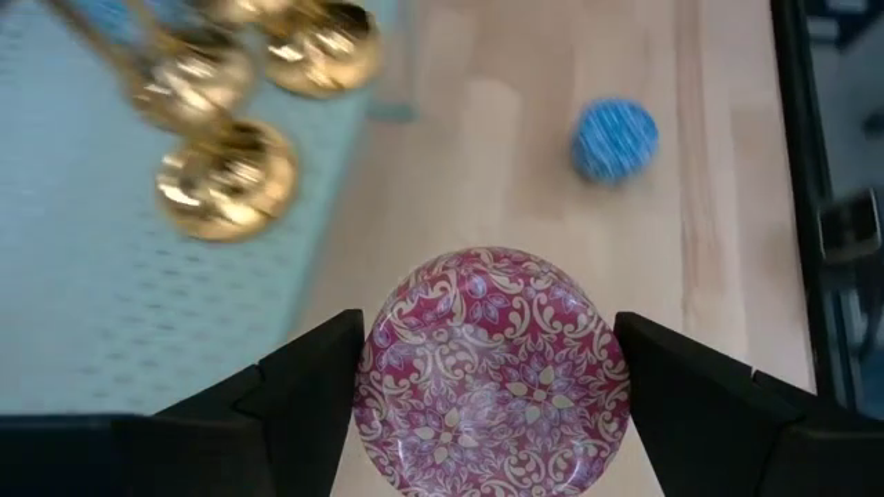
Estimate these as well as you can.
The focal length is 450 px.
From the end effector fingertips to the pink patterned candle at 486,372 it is 1.5 cm.
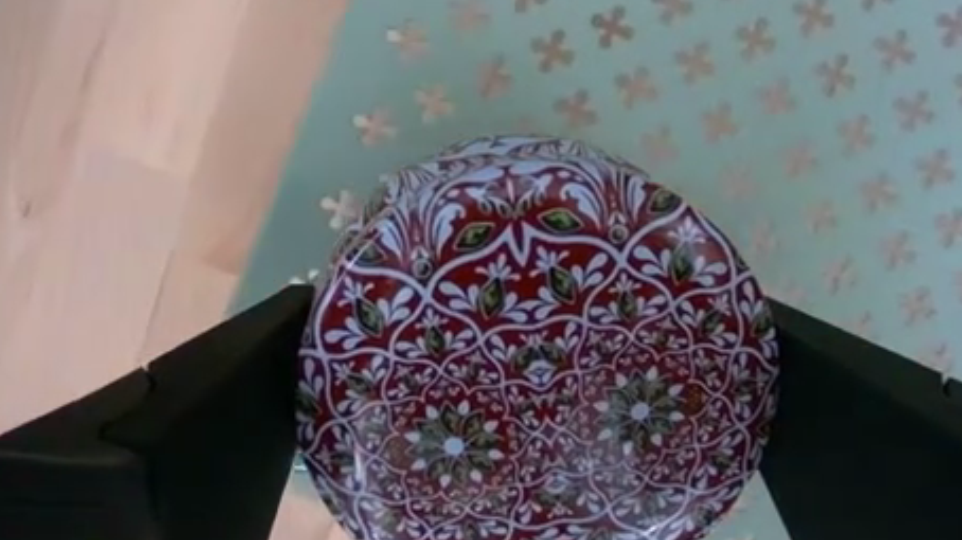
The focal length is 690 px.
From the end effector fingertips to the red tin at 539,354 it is 2.3 cm.
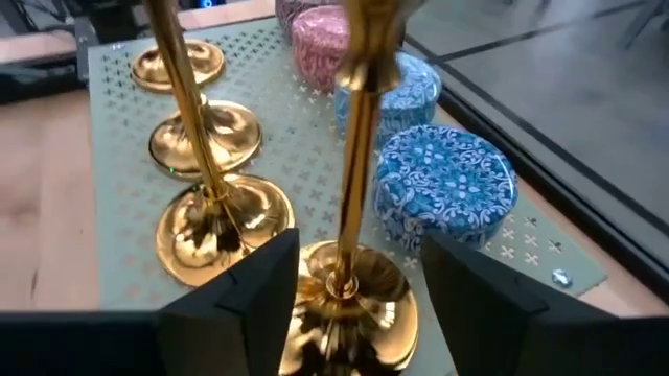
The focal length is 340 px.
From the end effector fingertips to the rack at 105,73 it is 25.1 cm.
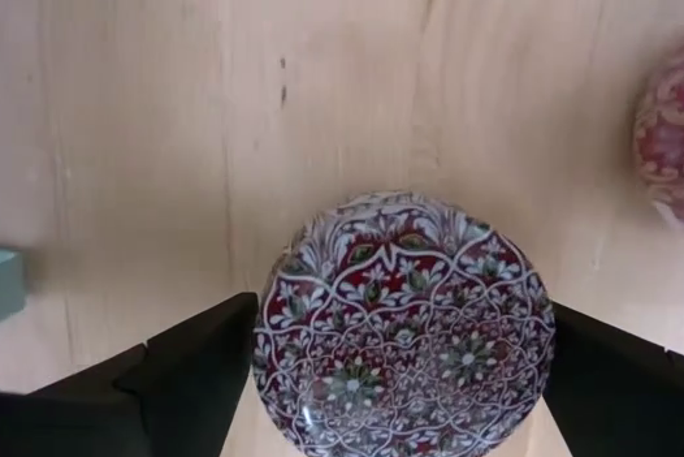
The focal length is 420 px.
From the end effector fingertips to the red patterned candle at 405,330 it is 2.4 cm.
